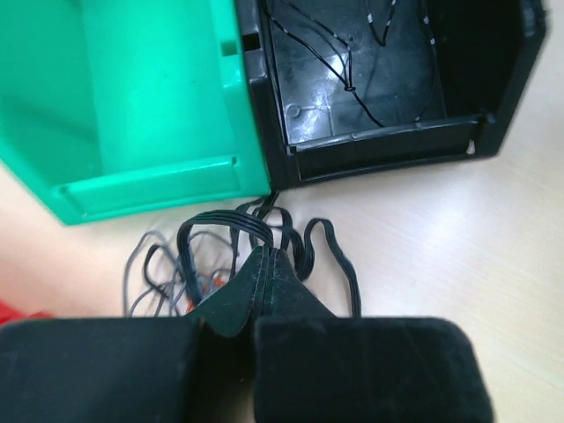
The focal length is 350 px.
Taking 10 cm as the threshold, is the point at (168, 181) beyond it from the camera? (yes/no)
yes

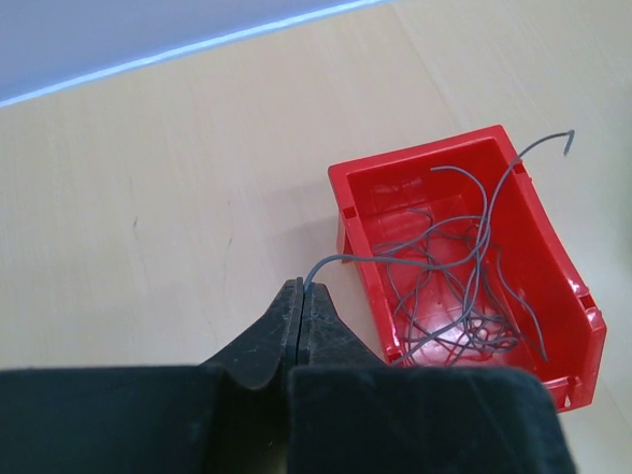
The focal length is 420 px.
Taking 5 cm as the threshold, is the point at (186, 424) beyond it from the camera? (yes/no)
no

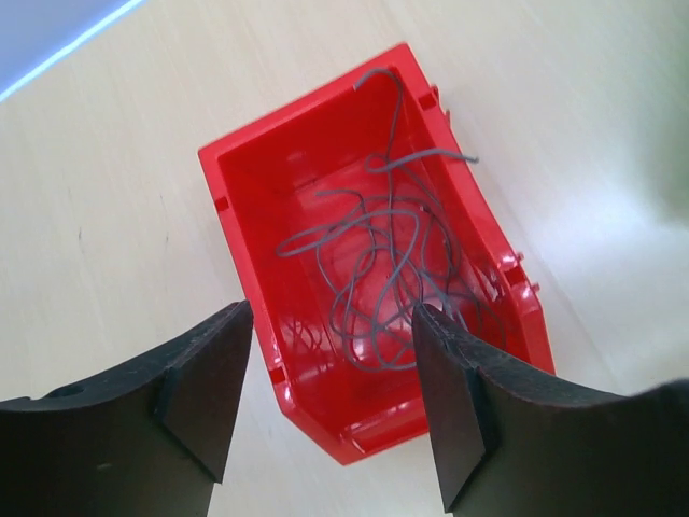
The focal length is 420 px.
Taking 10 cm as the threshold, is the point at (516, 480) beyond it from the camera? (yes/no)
no

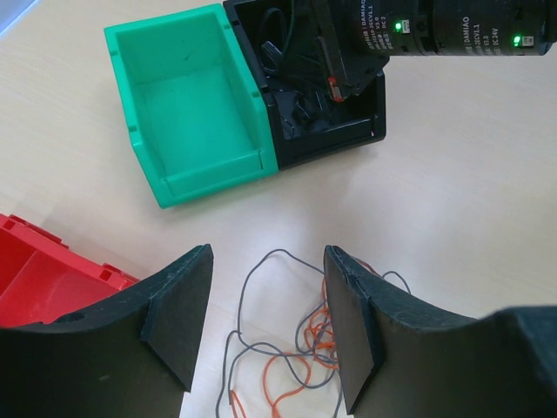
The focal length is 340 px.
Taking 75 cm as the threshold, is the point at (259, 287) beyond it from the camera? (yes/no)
no

